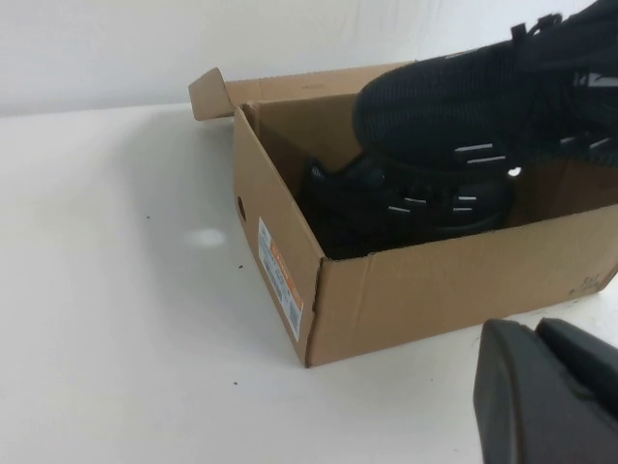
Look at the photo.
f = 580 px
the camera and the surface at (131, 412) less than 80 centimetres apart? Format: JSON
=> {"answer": true}
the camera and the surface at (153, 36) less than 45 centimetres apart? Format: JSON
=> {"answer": false}
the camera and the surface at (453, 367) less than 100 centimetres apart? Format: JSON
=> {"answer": true}
